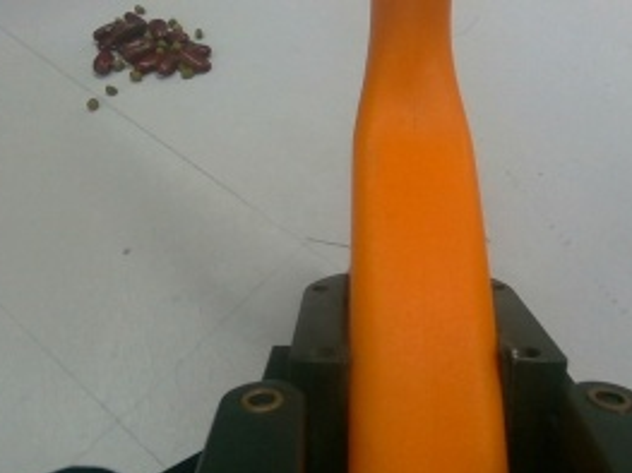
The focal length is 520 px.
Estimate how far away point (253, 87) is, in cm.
25.1
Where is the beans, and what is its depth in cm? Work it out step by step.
Pixel: (147, 49)
Endpoints: (97, 46), (207, 46)
Size in pixels = 207 − 97 = 110 px
Physical size ≈ 5.4 cm
Distance from the camera = focal length × physical size / size in pixels = 520 × 5.4 / 110 = 25.5 cm
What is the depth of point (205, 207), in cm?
21.6
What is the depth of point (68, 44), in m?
0.26
